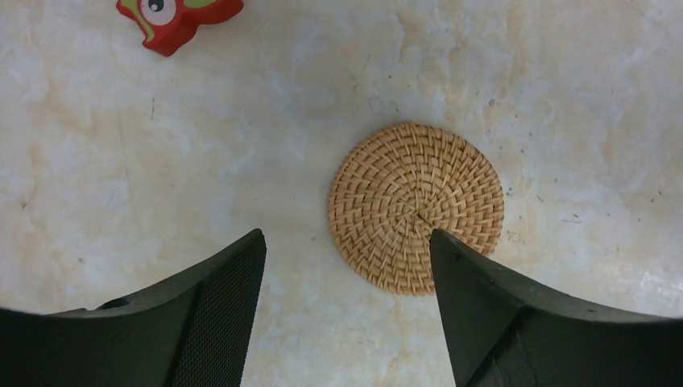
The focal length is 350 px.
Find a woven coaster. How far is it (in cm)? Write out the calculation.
Position in the image: (416, 185)
Edge pixels: (342, 256), (483, 157)
Size in pixels = √((483 - 342)² + (256 - 157)²) = 172 px
Actual size ≈ 9.7 cm
Distance = focal length × actual size / size in pixels = 350 × 9.7 / 172 = 19.7 cm
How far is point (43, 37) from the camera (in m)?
0.20
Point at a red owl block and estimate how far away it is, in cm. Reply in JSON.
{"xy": [169, 19], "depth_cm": 17.4}
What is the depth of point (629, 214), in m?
0.20
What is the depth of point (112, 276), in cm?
21.4
